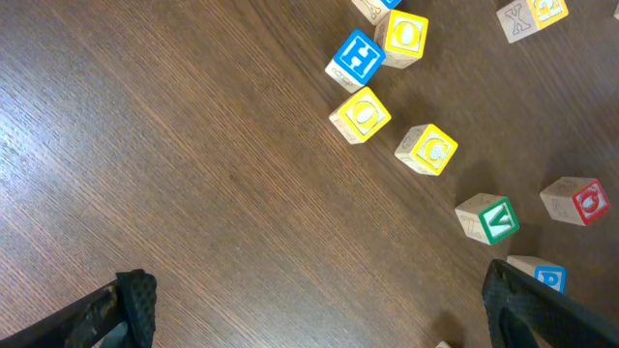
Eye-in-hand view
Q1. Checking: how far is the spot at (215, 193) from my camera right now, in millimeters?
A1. 246 mm

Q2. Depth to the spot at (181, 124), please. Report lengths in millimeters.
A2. 239 mm

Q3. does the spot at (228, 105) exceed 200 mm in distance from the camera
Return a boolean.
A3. true

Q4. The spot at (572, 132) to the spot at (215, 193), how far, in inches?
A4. 12.9 in

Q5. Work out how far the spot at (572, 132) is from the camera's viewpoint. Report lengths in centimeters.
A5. 29.2 cm

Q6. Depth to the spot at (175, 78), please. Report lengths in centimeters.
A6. 23.7 cm

